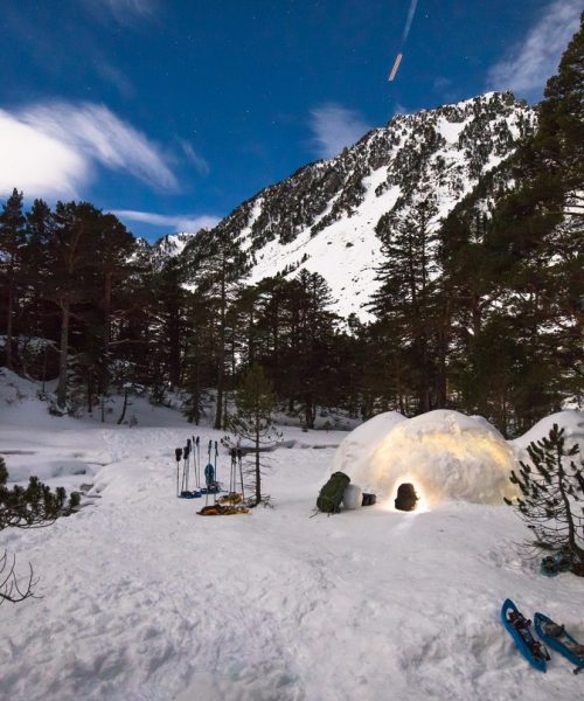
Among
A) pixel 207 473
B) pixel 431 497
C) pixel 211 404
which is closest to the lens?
pixel 431 497

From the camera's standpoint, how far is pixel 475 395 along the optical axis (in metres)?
18.5

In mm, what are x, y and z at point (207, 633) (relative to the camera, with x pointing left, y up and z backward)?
(1128, -3773, -5375)

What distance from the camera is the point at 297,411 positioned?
35.2m

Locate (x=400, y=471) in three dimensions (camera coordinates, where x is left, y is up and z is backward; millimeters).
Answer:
(-3429, -3837, -12805)

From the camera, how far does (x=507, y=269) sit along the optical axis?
47.7 feet

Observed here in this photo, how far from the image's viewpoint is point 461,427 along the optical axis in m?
12.7

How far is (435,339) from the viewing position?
1020 inches

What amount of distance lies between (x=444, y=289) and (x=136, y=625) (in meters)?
19.7

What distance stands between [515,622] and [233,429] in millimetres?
9117

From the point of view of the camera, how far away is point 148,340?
33281mm

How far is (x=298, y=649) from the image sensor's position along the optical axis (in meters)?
5.06

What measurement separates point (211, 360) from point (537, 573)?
26595 mm

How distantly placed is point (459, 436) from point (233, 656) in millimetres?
9875

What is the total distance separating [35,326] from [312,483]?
26635mm

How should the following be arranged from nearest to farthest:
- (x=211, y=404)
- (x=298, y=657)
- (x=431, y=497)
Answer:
(x=298, y=657)
(x=431, y=497)
(x=211, y=404)

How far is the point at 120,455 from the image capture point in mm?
20047

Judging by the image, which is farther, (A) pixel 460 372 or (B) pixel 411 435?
(A) pixel 460 372

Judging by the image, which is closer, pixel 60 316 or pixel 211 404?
pixel 60 316

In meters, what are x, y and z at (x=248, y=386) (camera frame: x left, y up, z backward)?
(1.43, -1.16, -13.13)

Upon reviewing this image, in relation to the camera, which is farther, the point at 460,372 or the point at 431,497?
the point at 460,372

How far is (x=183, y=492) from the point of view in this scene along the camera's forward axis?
566 inches

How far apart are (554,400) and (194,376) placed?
79.2ft
